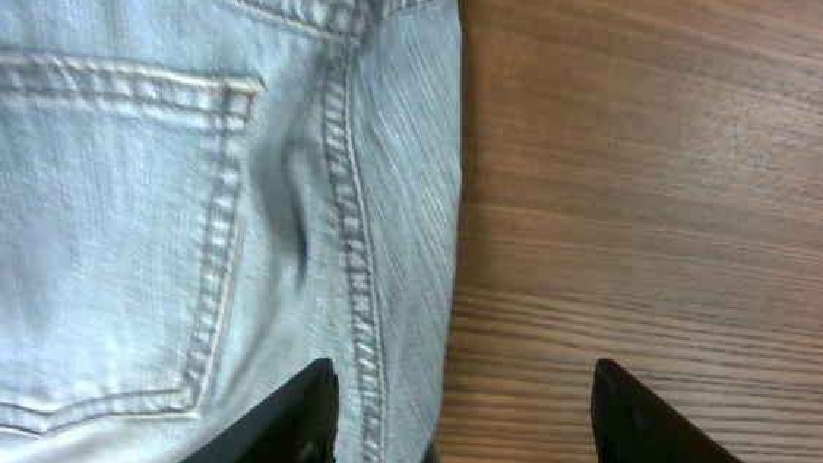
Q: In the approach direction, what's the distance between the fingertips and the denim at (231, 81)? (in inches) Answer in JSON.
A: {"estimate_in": 3.8}
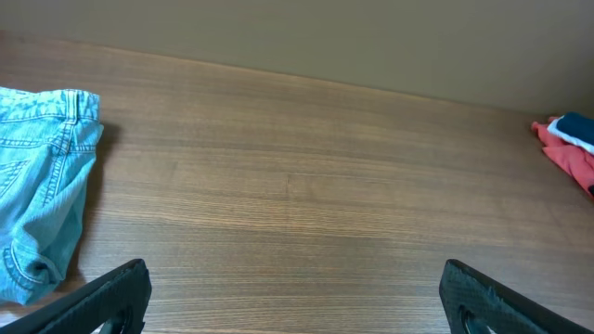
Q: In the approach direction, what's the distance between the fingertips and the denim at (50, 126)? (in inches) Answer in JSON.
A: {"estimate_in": 10.9}
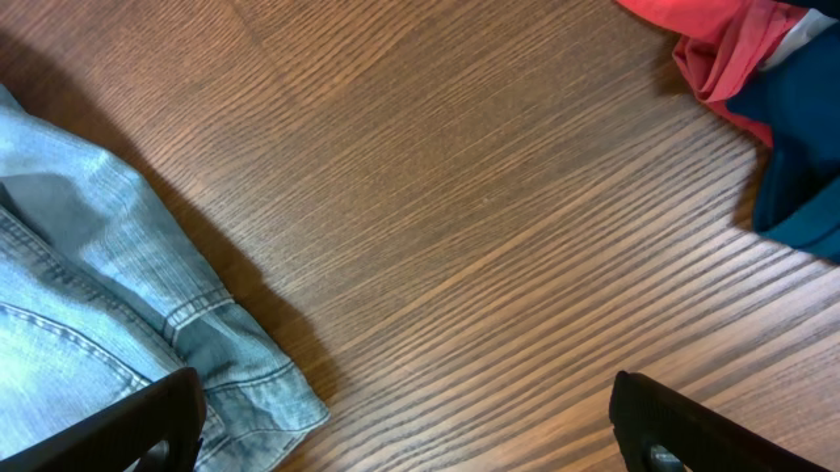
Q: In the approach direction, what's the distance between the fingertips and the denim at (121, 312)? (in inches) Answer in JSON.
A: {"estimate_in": 4.8}
